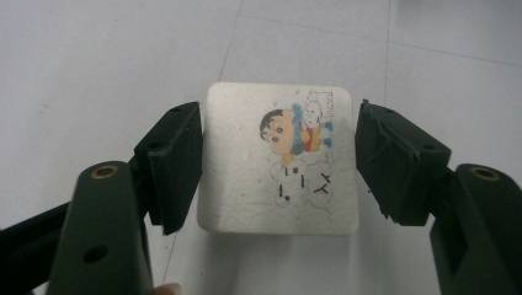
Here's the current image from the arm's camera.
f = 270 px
1. Would it be a mistake to describe the card at (277, 184) as being to the right of the tile at (468, 27) in this photo?
yes
2. If you're looking at the card at (277, 184) in the image and want to look at the tile at (468, 27) next, which way do you shift your gaze, right or left?
right
3. Under the rule 'ignore the card at (277, 184) unless it is the farther of it and the tile at (468, 27) from the lens', is the card at (277, 184) ignored?
yes
4. If the two objects were slid sideways until they lined up along the camera's line of sight, which would be blocked from view, the card at (277, 184) or the tile at (468, 27)?
the tile
